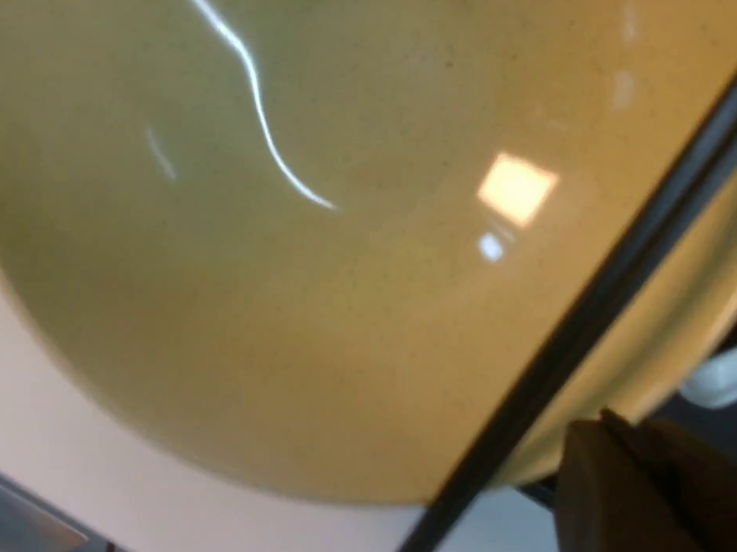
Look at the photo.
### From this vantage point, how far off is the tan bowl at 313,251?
25.7 centimetres

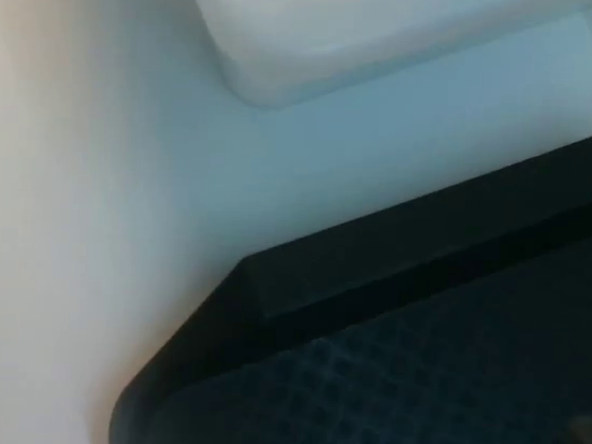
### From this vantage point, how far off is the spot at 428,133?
41.8 centimetres

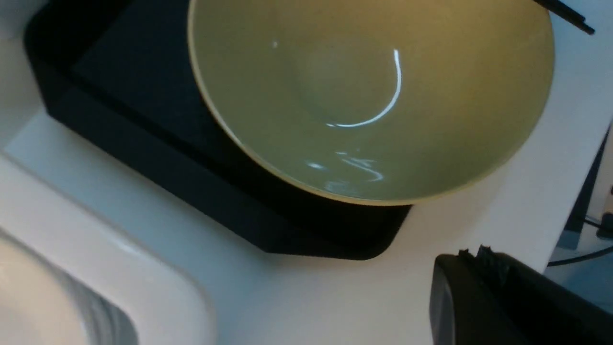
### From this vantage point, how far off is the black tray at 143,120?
30.4 centimetres

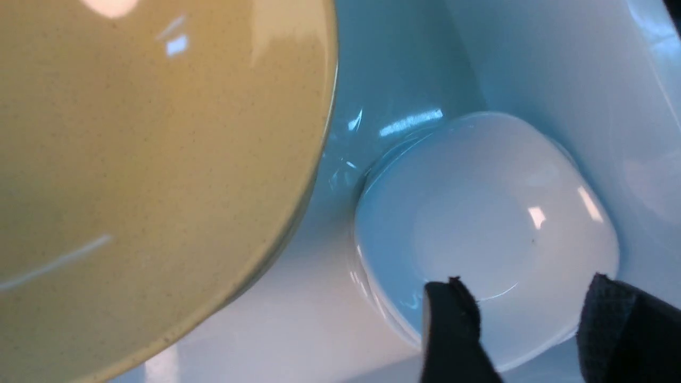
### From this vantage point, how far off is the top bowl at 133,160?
21.3 centimetres

